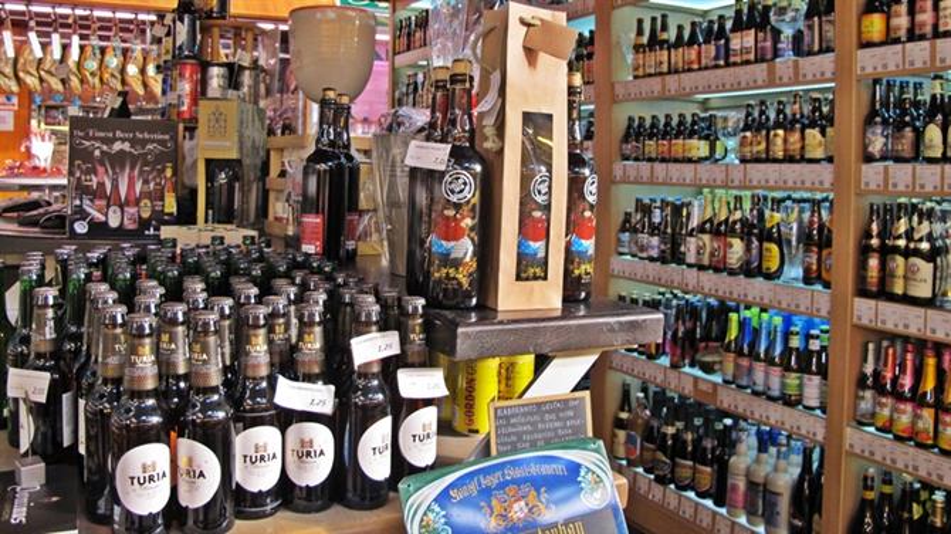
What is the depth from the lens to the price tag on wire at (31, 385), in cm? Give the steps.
Edge pixels: (6, 383), (48, 388)
True size across the line of sight ≈ 7.3 cm
Size in pixels = √((48 − 6)² + (388 − 383)²) = 42 px
Focal length ≈ 880 px
Distance from the camera = focal length × true size ÷ size in pixels = 880 × 7.3 ÷ 42 = 153.0 cm
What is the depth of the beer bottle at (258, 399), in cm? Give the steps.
Edge pixels: (258, 305), (258, 519)
True size across the line of sight ≈ 32.3 cm
Size in pixels = 519 − 305 = 214 px
Distance from the camera = focal length × true size ÷ size in pixels = 880 × 32.3 ÷ 214 = 132.8 cm
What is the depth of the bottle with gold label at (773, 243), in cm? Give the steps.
Edge pixels: (774, 197), (772, 279)
True size across the line of sight ≈ 32.1 cm
Size in pixels = √((774 − 772)² + (279 − 197)²) = 82 px
Distance from the camera = focal length × true size ÷ size in pixels = 880 × 32.1 ÷ 82 = 344.5 cm
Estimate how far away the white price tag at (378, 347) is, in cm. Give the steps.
Edge pixels: (351, 354), (399, 340)
True size across the line of sight ≈ 7.8 cm
Size in pixels = √((399 − 351)² + (354 − 340)²) = 50 px
Distance from the camera = focal length × true size ÷ size in pixels = 880 × 7.8 ÷ 50 = 137.3 cm
